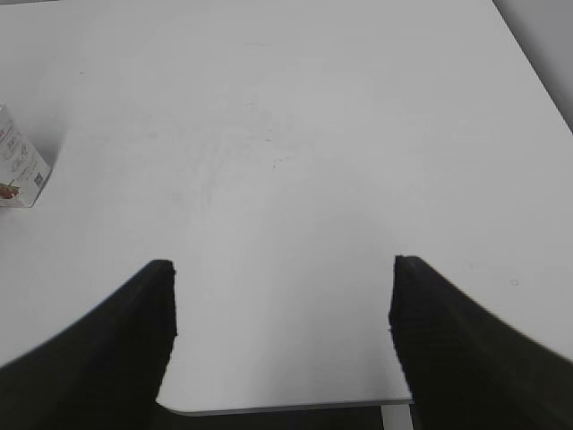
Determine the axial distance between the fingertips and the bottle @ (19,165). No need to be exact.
0.29 m
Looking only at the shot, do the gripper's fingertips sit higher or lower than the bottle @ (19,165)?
Lower
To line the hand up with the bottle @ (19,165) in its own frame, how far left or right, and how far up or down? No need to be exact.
Left: 0.24 m, down: 0.07 m
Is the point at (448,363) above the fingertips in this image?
No
